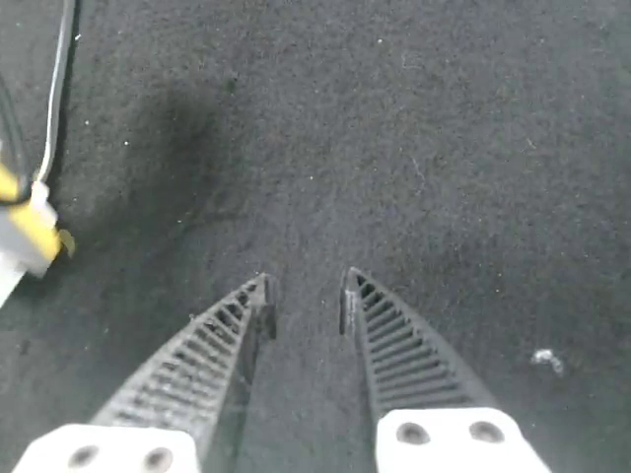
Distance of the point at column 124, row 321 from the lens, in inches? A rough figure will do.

7

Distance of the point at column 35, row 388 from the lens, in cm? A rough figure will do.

18

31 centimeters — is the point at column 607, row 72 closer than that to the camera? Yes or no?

yes

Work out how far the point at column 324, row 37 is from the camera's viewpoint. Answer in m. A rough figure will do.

0.20

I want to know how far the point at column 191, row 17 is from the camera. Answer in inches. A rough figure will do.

8

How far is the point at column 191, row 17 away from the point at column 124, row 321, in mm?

142

